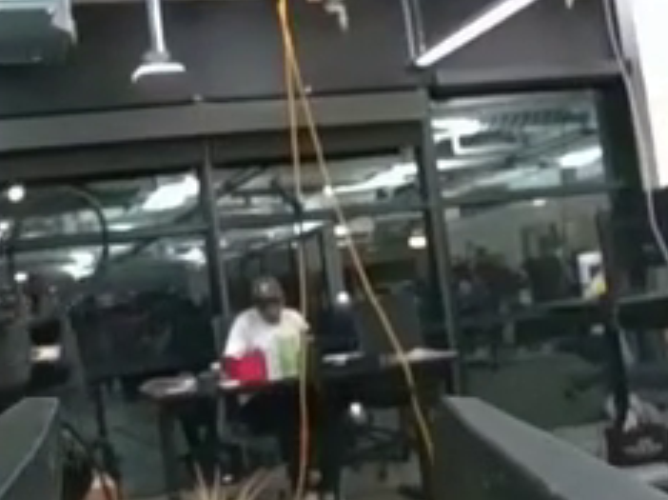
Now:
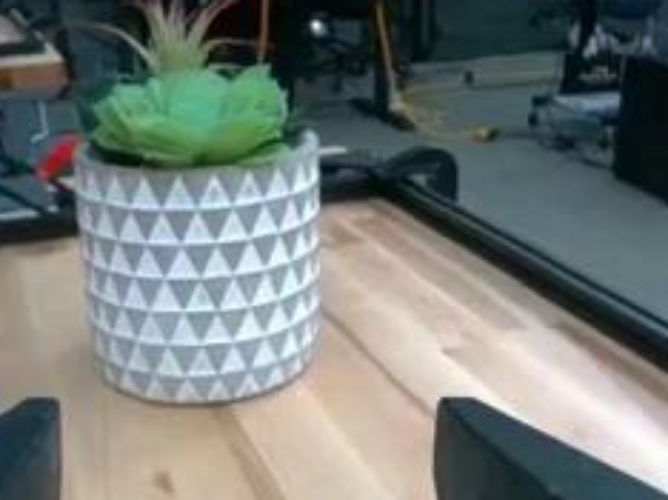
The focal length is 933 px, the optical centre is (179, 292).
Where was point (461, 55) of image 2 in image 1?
hidden
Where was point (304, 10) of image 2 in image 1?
[341, 401]
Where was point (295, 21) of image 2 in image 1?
[334, 413]
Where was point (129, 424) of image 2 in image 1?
out of view
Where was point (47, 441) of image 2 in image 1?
on the gripper
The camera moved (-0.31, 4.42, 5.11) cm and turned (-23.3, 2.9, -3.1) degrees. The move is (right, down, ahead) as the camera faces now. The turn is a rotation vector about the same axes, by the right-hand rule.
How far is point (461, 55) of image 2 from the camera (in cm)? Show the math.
In image 1: hidden, so can't triangulate
Depth by eye: about 457.2 cm
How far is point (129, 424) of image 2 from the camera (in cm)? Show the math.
In image 1: out of view, so can't triangulate
Depth by eye: about 47.5 cm
